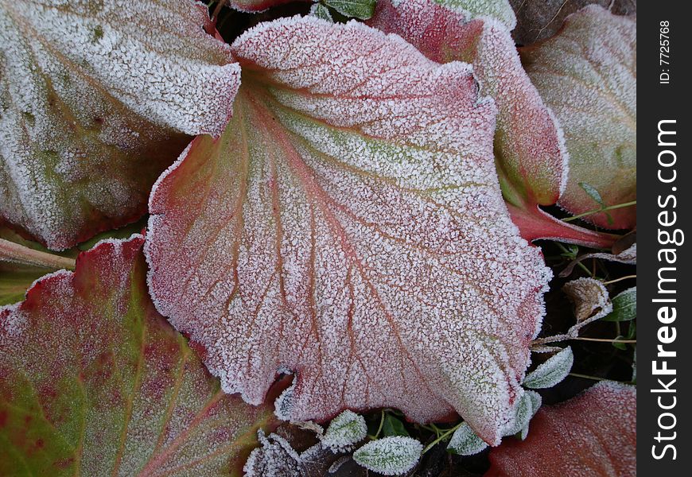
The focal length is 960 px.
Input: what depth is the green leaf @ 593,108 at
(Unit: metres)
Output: Approx. 0.368 metres.
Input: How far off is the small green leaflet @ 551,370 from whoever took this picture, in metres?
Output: Approx. 0.367 metres.
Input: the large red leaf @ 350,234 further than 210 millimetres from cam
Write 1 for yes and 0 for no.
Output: 1
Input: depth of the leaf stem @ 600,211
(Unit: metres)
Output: Approx. 0.375 metres.
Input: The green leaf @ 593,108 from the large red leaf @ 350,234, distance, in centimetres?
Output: Approx. 10.8 centimetres.
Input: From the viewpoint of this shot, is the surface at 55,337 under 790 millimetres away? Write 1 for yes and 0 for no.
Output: 1
